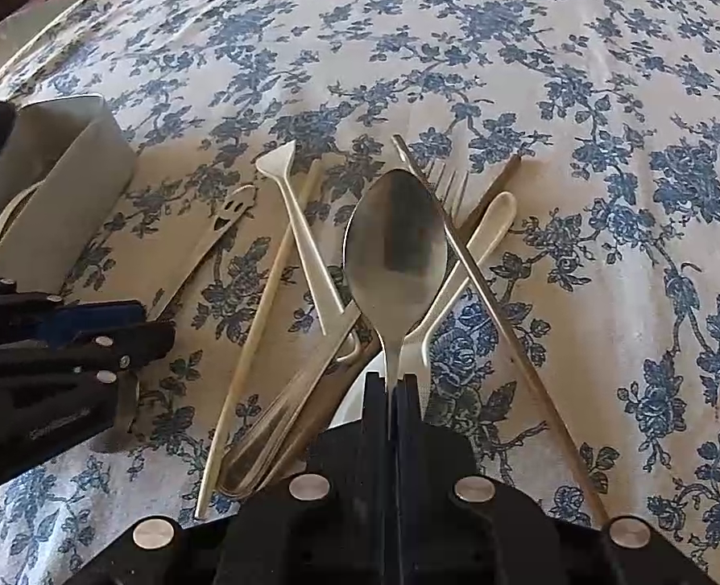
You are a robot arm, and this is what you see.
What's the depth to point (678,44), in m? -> Roughly 0.304 meters
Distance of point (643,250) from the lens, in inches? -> Roughly 8.2 inches
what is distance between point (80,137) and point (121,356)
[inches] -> Roughly 6.0 inches
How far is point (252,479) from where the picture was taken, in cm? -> Roughly 18.1 centimeters
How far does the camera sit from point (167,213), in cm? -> Roughly 27.5 centimeters
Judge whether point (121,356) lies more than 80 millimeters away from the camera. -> Yep
